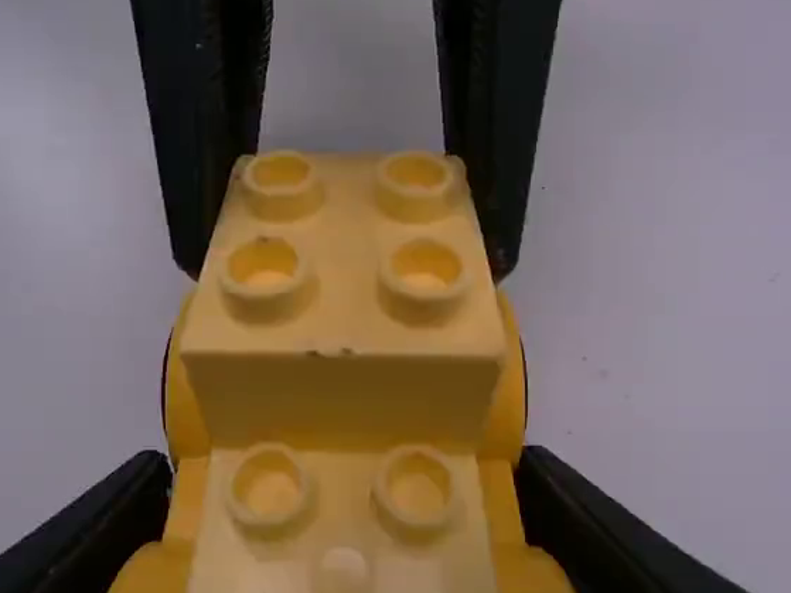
Edge to edge, the block at [345, 249] spans 3 centimeters.
